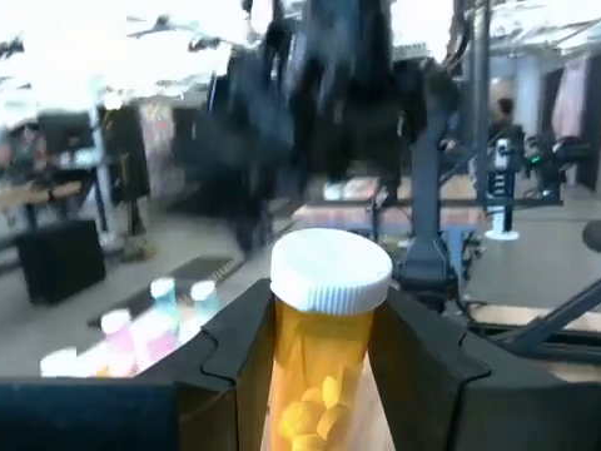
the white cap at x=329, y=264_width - 2.6 cm
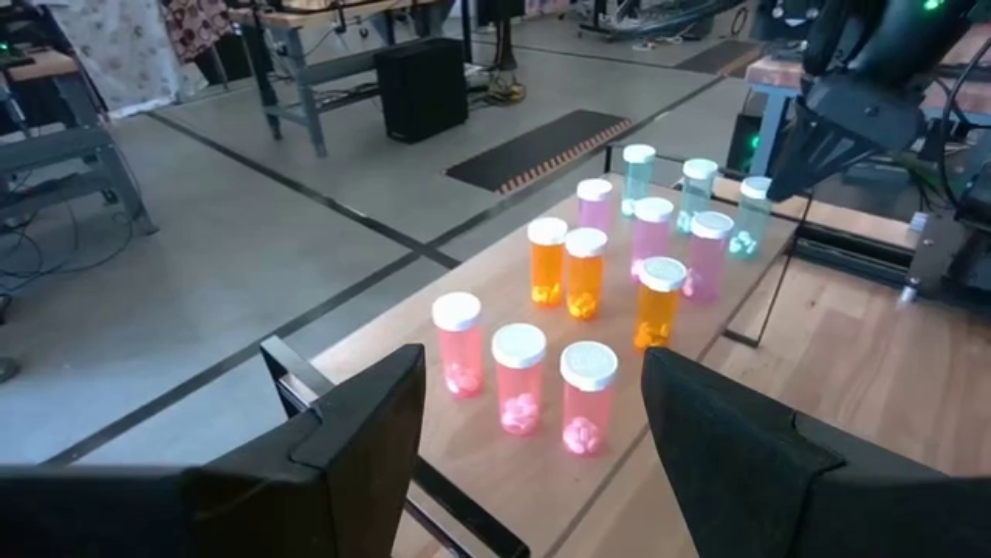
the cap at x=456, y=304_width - 2.5 cm
